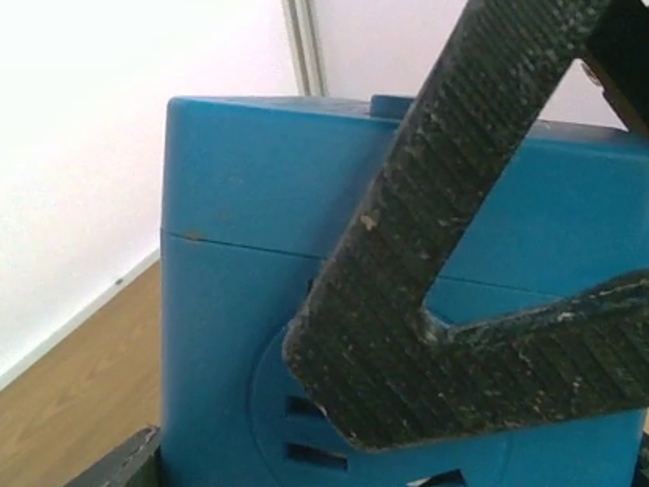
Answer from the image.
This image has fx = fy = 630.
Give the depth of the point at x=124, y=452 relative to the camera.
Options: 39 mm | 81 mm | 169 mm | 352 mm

81 mm

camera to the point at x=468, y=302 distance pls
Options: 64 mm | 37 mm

64 mm

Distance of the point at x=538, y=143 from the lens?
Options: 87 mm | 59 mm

59 mm

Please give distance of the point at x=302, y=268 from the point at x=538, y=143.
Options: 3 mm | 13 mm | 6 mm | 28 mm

28 mm

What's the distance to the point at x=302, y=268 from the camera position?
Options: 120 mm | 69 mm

69 mm

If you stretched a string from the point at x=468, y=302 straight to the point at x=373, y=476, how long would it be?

24 mm

